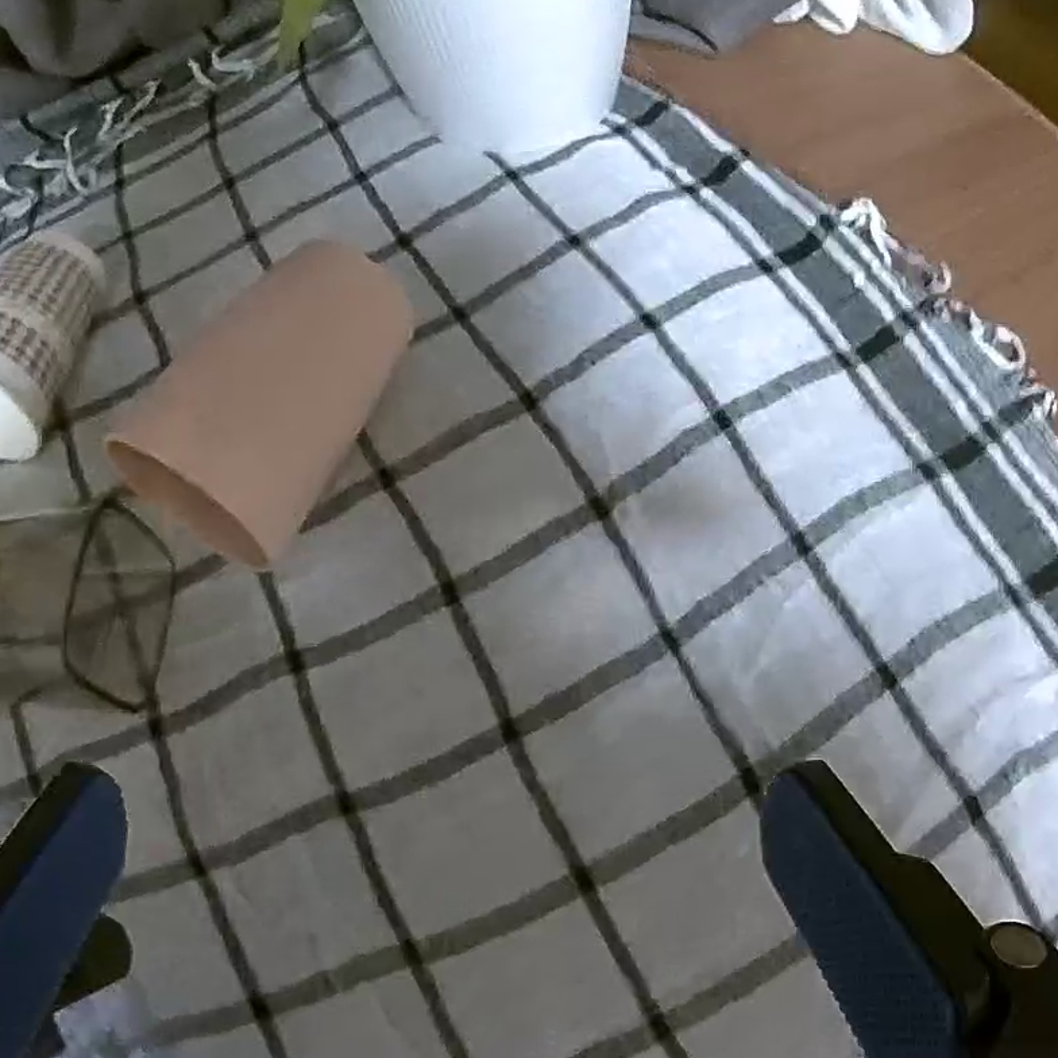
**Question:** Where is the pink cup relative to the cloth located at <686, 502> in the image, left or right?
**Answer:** Left.

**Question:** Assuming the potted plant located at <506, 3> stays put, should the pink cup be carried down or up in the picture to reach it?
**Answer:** Up.

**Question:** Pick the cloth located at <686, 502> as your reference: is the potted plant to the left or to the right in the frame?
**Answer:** Left.

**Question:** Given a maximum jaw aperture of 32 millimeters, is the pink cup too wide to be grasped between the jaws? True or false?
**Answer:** True.

